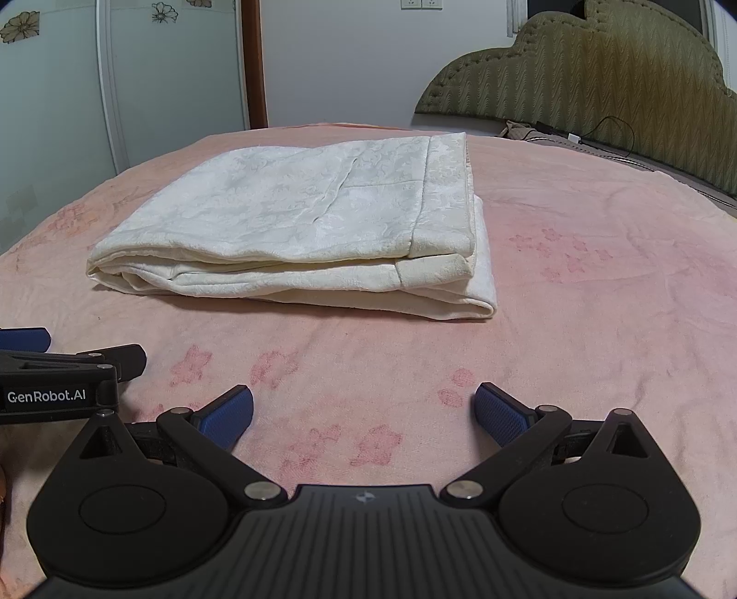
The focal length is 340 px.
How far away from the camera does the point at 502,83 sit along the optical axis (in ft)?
3.636

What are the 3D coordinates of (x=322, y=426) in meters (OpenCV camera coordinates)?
(-0.019, 0.048, 0.138)

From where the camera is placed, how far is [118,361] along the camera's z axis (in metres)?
0.138

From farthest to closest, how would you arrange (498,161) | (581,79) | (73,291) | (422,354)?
(581,79)
(498,161)
(73,291)
(422,354)

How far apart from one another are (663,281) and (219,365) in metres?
0.345

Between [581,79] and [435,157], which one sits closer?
[435,157]

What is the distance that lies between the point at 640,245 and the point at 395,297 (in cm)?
28.7

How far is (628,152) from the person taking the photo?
1.064m

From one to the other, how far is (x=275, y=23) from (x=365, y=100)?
24.92 inches

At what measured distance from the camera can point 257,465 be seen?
12.1 cm

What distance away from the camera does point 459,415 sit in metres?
0.142

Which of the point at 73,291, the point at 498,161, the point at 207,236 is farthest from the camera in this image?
the point at 498,161

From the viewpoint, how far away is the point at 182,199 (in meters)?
0.267

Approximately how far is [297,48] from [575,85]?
4.093 ft

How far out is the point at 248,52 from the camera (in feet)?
4.111

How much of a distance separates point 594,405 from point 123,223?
34.5 cm

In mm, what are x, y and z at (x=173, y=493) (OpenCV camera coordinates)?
(-37, 35, 52)

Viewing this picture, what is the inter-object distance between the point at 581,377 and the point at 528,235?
163mm

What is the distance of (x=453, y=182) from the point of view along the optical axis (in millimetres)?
237

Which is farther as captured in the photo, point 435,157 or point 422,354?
point 435,157

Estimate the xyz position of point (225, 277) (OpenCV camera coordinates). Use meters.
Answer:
(-0.082, -0.019, 0.188)

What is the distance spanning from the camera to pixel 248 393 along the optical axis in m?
0.137

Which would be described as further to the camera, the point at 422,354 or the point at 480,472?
the point at 422,354
